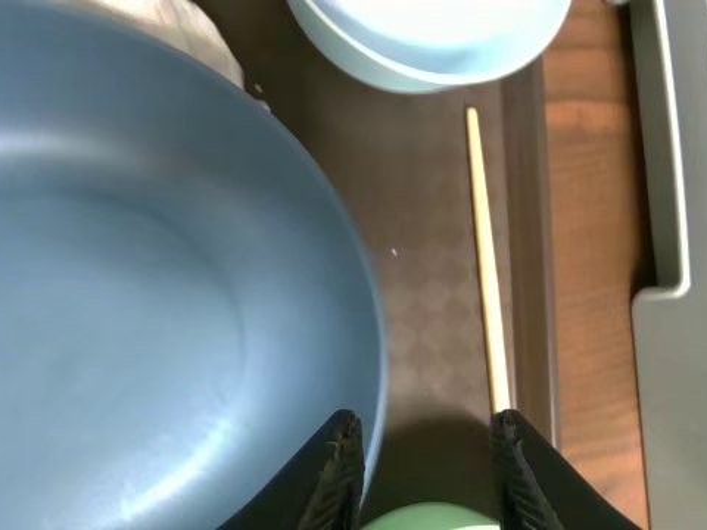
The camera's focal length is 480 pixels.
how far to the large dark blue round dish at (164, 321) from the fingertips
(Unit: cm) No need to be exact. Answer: Roughly 12 centimeters
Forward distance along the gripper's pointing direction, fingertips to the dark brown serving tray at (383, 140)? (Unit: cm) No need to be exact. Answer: Roughly 13 centimeters
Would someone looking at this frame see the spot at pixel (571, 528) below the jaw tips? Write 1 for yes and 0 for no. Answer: 1
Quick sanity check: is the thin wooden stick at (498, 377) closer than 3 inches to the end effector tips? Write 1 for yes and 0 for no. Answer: 0
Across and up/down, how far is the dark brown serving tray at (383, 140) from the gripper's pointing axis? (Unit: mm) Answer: 16 millimeters left / 31 millimeters up
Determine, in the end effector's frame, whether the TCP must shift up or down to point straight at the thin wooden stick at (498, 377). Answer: Down
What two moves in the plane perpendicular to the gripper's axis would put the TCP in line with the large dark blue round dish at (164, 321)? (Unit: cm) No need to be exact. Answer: 9 centimeters left / 2 centimeters down
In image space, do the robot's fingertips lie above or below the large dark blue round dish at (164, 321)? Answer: Below
